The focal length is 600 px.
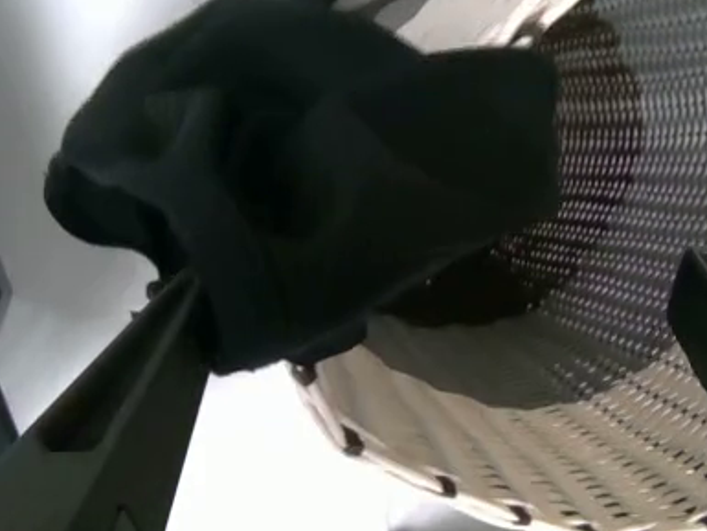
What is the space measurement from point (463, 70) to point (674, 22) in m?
0.420

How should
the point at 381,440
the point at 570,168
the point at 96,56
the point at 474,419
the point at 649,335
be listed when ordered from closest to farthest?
the point at 381,440 < the point at 474,419 < the point at 649,335 < the point at 96,56 < the point at 570,168

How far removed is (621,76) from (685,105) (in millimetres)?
69

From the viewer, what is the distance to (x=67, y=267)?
57.5cm

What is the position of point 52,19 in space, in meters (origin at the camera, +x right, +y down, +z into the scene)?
(-0.251, -0.206, 0.524)

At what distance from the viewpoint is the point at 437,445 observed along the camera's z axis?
0.917ft

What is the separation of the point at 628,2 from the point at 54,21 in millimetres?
491

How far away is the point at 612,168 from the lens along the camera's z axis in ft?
2.039

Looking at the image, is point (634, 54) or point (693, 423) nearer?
point (693, 423)

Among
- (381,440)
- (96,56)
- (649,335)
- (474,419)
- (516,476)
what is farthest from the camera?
(96,56)

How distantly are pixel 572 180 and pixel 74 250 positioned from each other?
51.2 centimetres

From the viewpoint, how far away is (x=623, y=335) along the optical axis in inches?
18.81

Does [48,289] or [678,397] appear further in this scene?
[48,289]

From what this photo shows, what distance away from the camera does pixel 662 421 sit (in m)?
0.373

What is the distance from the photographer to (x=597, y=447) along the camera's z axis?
13.89 inches

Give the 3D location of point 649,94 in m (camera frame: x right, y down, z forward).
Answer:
(0.298, -0.173, 0.579)

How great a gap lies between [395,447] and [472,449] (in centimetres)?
6.9

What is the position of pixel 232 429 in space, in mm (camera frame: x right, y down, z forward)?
(-134, 183, 675)

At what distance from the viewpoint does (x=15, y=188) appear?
54.5cm

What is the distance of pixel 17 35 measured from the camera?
519 millimetres

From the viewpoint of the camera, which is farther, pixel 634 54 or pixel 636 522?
pixel 634 54

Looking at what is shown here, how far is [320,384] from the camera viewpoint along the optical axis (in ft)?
0.742

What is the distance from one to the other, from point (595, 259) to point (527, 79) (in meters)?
0.430
